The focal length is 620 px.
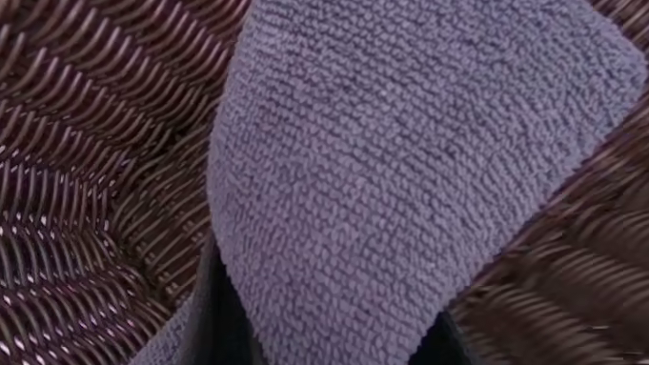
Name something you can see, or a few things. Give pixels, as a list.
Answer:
- cloth (401,136)

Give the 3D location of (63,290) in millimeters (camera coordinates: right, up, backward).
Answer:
(-93, -38, -208)

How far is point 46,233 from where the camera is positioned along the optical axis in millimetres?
216

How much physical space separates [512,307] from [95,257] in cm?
15.3

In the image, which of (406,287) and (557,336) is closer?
(406,287)

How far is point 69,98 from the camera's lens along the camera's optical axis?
204 mm

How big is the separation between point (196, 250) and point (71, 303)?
0.184 feet

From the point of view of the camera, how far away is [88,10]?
0.18 meters

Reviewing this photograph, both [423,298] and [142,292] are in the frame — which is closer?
[423,298]

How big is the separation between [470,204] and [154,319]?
0.18 metres

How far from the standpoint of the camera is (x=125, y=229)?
24.9 cm

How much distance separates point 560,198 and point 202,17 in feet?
0.46

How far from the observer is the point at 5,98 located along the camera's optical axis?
0.19m

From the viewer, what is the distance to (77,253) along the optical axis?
0.23 m

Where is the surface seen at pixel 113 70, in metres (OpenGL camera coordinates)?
(-0.073, 0.038, -0.209)

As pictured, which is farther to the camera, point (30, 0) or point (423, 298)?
point (30, 0)

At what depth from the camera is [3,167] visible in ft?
0.66

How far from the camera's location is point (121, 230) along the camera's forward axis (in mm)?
249
